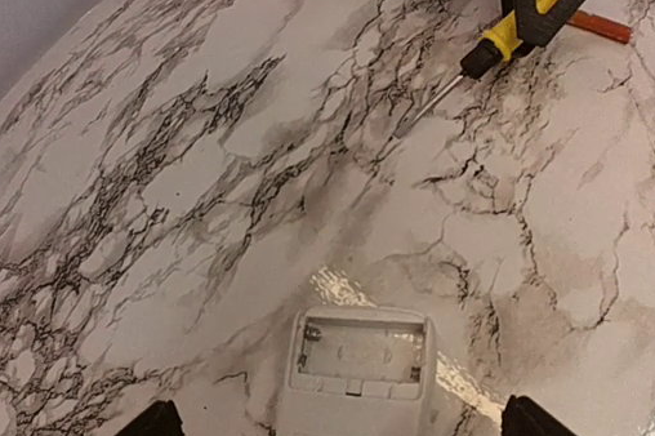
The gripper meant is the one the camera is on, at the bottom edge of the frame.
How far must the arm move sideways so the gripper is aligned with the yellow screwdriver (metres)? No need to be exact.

0.08 m to the right

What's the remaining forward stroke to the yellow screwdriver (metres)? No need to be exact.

0.14 m

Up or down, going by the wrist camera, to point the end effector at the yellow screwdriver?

Up

